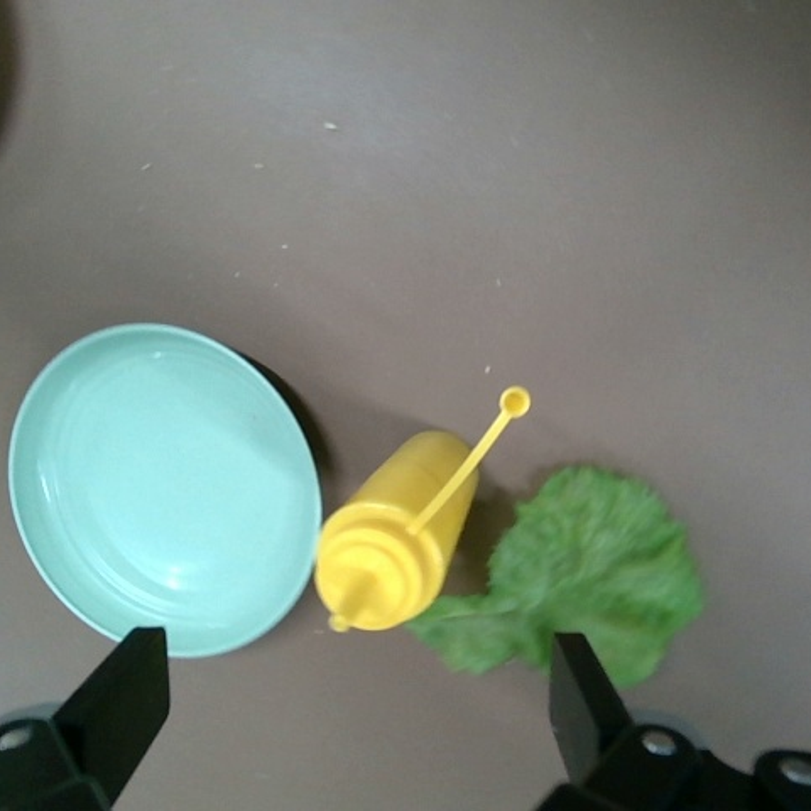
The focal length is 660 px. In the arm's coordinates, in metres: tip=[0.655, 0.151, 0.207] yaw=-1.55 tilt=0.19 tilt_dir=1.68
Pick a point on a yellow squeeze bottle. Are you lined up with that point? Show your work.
Yellow squeeze bottle: at (387, 544)
Going straight down, the gripper lands at: (405, 565)
Offset right in the picture ~ -0.006 m
Offset up in the picture ~ 0.007 m
Picture right, in the arm's axes = (cos(yaw), sin(yaw)) = (cos(-1.55), sin(-1.55)) = (0.021, -1.000)
Picture up, in the arm's axes = (-sin(yaw), cos(yaw)) = (1.000, 0.021)
Move = offset right * picture right + offset up * picture up = -0.006 * (0.021, -1.000) + 0.007 * (1.000, 0.021) = (0.007, 0.006) m
Target = tip + move = (0.655, 0.151) + (0.007, 0.006) = (0.662, 0.157) m
Distance to move = sqrt(0.007**2 + 0.006**2) = 0.009 m
Lined up (within 0.02 m)? 0.009 < 0.02, so yes
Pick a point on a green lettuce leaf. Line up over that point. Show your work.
Green lettuce leaf: at (593, 561)
Going straight down, the gripper lands at: (405, 565)
Offset right in the picture ~ 0.075 m
Offset up in the picture ~ -0.046 m
Picture right, in the arm's axes = (cos(yaw), sin(yaw)) = (cos(-1.55), sin(-1.55)) = (0.021, -1.000)
Picture up, in the arm's axes = (-sin(yaw), cos(yaw)) = (1.000, 0.021)
Move = offset right * picture right + offset up * picture up = 0.075 * (0.021, -1.000) + (-0.046) * (1.000, 0.021) = (-0.044, -0.076) m
Target = tip + move = (0.655, 0.151) + (-0.044, -0.076) = (0.611, 0.075) m
Distance to move = sqrt((-0.044)**2 + (-0.076)**2) = 0.088 m
Lined up to begin with (within 0.02 m)? 0.088 >= 0.02, so no
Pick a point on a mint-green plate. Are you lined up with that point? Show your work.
Mint-green plate: at (164, 497)
Going straight down, the gripper lands at: (405, 565)
Offset right in the picture ~ -0.174 m
Offset up in the picture ~ -0.021 m, ignoring height (the point only appears above the landing spot because of the viewpoint)
Picture right, in the arm's axes = (cos(yaw), sin(yaw)) = (cos(-1.55), sin(-1.55)) = (0.021, -1.000)
Picture up, in the arm's axes = (-sin(yaw), cos(yaw)) = (1.000, 0.021)
Move = offset right * picture right + offset up * picture up = -0.174 * (0.021, -1.000) + (-0.021) * (1.000, 0.021) = (-0.025, 0.174) m
Target = tip + move = (0.655, 0.151) + (-0.025, 0.174) = (0.630, 0.325) m
Distance to move = sqrt((-0.025)**2 + 0.174**2) = 0.176 m
Lined up (within 0.02 m)? 0.176 >= 0.02, so no
